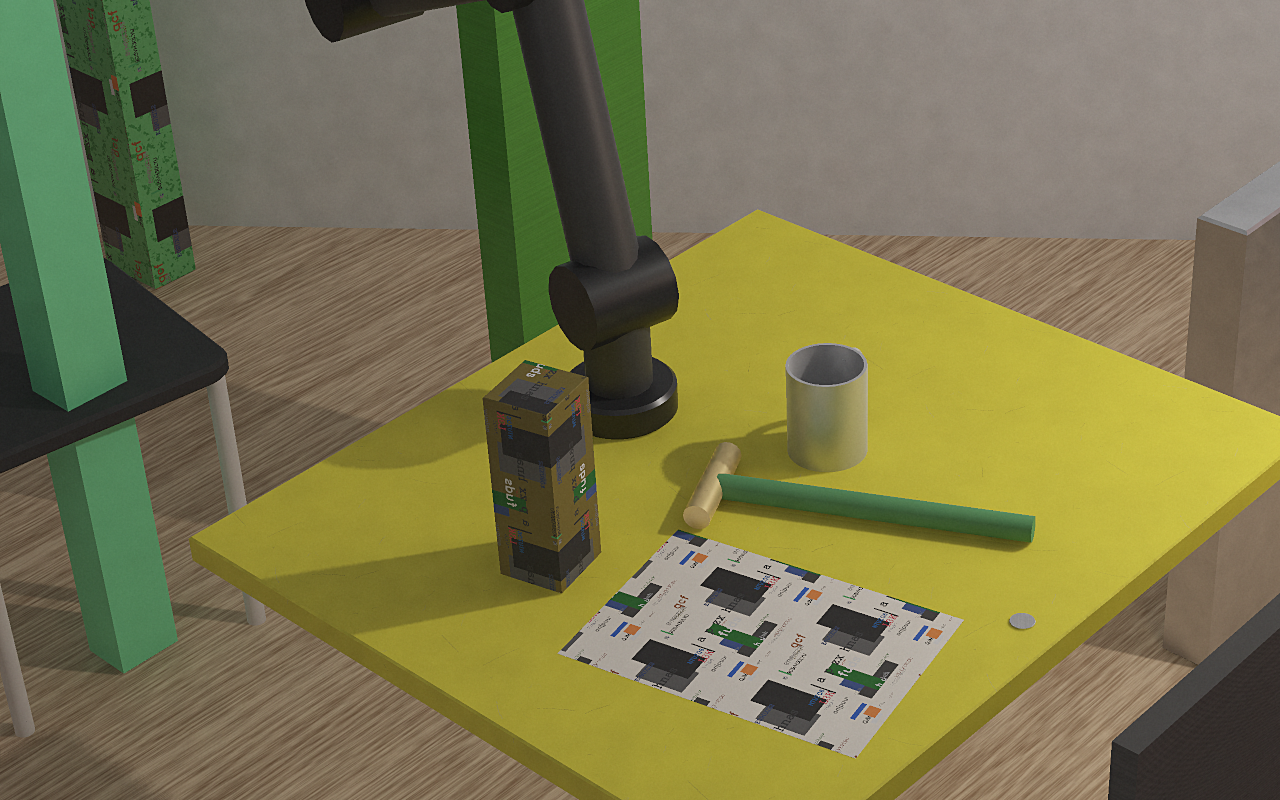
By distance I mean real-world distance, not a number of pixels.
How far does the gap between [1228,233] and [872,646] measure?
45.73 inches

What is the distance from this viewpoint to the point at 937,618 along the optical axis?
2.221 meters

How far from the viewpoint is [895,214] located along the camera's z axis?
14.924 ft

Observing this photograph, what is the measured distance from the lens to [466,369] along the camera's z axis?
13.983 ft

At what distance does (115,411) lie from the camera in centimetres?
336.4

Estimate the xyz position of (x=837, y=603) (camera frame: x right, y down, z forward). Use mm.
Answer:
(179, 184, 2246)

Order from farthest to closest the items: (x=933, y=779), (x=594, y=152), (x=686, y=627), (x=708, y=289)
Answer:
(x=933, y=779), (x=708, y=289), (x=594, y=152), (x=686, y=627)

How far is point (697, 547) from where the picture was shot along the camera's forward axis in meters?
2.329

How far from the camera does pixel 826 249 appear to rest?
2.785m

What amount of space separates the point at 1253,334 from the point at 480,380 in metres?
1.152

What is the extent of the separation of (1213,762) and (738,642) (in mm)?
624

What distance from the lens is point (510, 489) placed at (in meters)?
2.244

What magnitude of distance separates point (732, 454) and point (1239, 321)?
1.034 meters

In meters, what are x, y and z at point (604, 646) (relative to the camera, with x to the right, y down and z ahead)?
(-0.032, 0.219, 2.212)

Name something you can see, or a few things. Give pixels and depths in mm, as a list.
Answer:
- hammer (842, 503): 2342 mm
- coin (1022, 621): 2208 mm

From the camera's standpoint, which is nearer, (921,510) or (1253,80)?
(921,510)

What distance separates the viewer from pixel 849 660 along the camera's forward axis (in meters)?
2.178

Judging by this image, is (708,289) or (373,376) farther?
(373,376)
